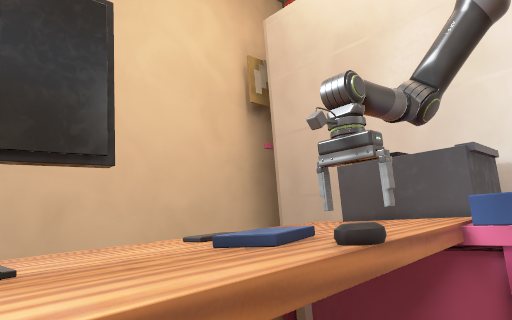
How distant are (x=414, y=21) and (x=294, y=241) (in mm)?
1619

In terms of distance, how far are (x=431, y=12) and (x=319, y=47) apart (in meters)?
0.69

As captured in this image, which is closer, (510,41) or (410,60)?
(510,41)

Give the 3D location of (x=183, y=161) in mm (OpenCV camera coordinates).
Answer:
(-487, 10, 2268)

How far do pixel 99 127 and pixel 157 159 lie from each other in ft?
4.95

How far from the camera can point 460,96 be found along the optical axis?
1629mm

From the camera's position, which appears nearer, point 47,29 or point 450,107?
point 47,29

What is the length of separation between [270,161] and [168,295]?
2.60 m

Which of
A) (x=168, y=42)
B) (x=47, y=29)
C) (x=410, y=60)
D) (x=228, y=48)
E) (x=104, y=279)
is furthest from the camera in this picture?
(x=228, y=48)

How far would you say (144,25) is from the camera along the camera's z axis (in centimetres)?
222.7

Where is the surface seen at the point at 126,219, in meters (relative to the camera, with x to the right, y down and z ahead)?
(-0.742, 0.341, 1.934)

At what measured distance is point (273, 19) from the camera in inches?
100.57

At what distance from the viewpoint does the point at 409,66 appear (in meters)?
1.81

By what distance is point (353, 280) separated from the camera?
0.49 m

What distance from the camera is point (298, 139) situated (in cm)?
231.9

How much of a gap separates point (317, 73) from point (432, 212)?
1.30 meters

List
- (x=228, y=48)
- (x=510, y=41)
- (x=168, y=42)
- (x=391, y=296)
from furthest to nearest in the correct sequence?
(x=228, y=48)
(x=168, y=42)
(x=510, y=41)
(x=391, y=296)

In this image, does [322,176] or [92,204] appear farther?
[92,204]

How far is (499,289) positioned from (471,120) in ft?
3.18

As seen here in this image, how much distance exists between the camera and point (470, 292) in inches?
36.07

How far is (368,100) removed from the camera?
0.65 metres

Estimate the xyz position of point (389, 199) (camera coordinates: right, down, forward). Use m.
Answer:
(0.220, 0.065, 0.557)

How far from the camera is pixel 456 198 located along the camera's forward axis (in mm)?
1148
